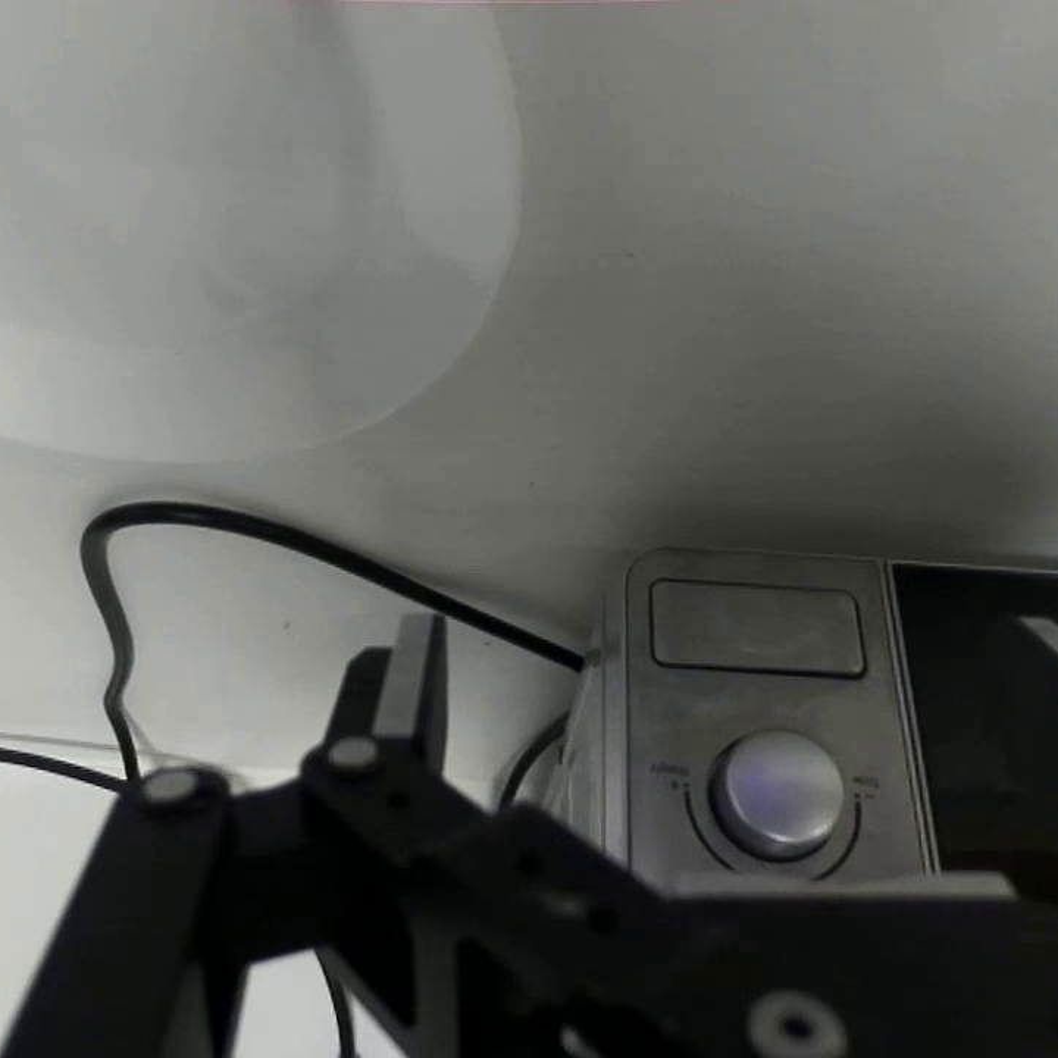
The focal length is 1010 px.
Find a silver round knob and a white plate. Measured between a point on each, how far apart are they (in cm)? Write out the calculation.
Silver round knob: pixel (778, 797), depth ≈ 25.1 cm
White plate: pixel (177, 354), depth ≈ 24.7 cm
Gap in the image plane ≈ 18.5 cm
Depth gap = 25.1 − 24.7 = 0.4 cm
Distance = √(gap in the image plane² + depth gap²) = √(18.5² + 0.4²) = 18.5 cm
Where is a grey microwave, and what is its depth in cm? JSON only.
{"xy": [748, 626], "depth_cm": 28.5}
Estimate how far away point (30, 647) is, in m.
0.43
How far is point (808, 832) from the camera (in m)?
0.25
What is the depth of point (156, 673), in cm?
44.6
